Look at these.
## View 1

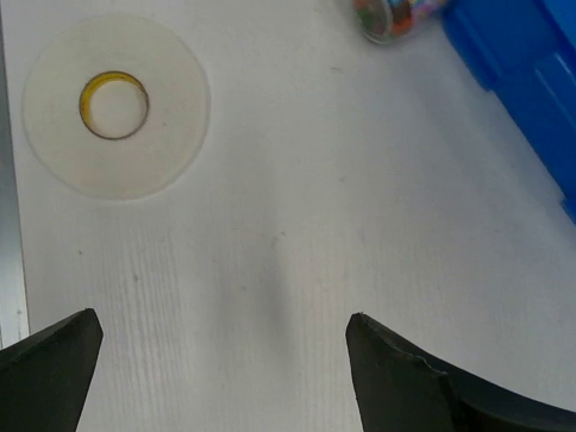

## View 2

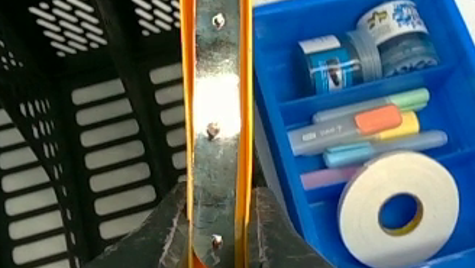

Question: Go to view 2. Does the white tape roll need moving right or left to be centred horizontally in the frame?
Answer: left

